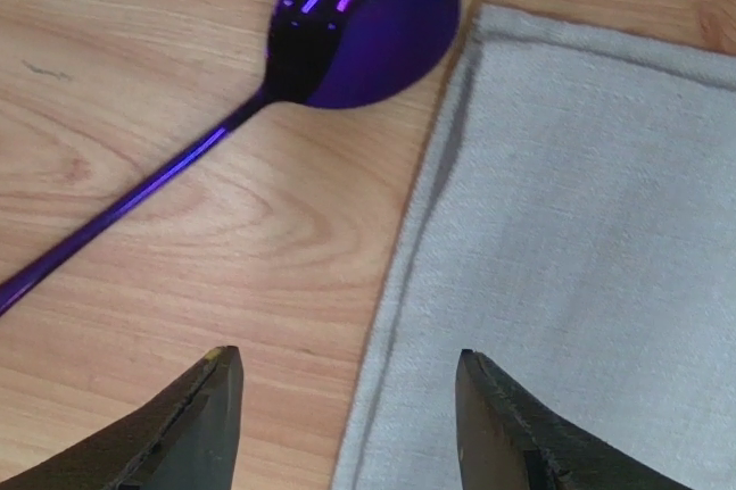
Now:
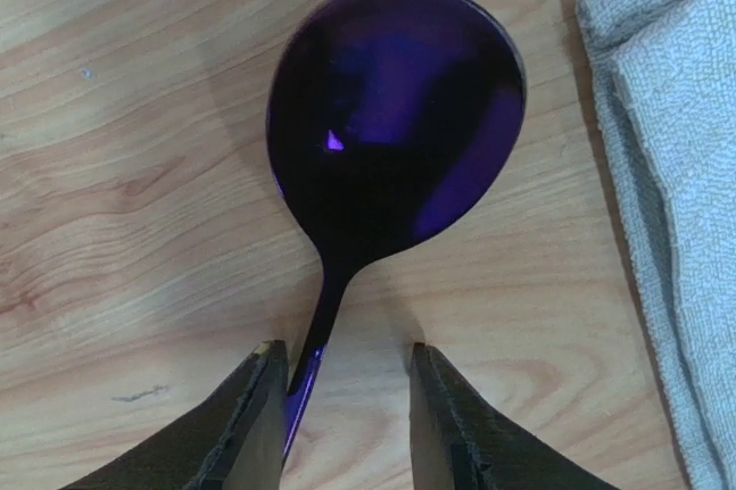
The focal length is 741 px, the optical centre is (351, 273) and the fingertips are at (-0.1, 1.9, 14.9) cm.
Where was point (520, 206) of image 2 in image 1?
[377, 108]
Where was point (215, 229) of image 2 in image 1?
out of view
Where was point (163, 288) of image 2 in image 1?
[121, 6]
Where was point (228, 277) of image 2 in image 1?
[170, 30]
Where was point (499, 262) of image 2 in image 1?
[343, 135]
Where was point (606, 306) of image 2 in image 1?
[385, 205]
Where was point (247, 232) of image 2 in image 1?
[206, 9]
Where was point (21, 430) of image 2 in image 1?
out of view
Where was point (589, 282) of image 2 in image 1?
[385, 183]
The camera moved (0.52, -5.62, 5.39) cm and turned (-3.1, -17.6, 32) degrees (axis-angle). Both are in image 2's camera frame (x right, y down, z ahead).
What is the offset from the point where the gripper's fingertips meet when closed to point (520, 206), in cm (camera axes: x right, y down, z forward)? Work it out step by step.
Match in image 1: (377, 108)
Lens distortion: small
With the camera's turn undone = (377, 108) rotated by (3.1, 17.6, -32) degrees = (493, 8)
Shift in y = 8 - 206 = -198 px
Pixels from centre = 8 - 273 = -265 px
Depth = (focal length × move down - pixels from centre × move ahead) / shift = (741 × (-5.62) - (-265) × 5.39) / (-198) = (-4164.42 - (-1428.35)) / (-198) = -2736.07 / (-198) = 13.8 cm
Right of the camera = (x - centre x) × depth / focal length = (520 - 351) × 13.8 / 741 = 3.1 cm
Down from the camera = (y - centre y) × depth / focal length = (206 - 273) × 13.8 / 741 = -1.2 cm
From the fingertips = (right, down, depth) - fingertips = (3.1, -1.2, 13.8) - (-0.1, 1.9, 14.9) = (3.2, -3.1, -1.1) cm
Between the fingers? no
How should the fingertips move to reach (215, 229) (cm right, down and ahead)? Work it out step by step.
Match in image 1: out of view, so can't triangulate
Estimated depth ≈ 14.1 cm
Right of the camera = (x - centre x) × depth / focal length = (215 - 351) × 14.1 / 741 = -2.6 cm
Down from the camera = (y - centre y) × depth / focal length = (229 - 273) × 14.1 / 741 = -0.8 cm
From the fingertips = (right, down, depth) - fingertips = (-2.6, -0.8, 14.1) - (-0.1, 1.9, 14.9) = (-2.5, -2.7, -0.8) cm
Between the fingers? no
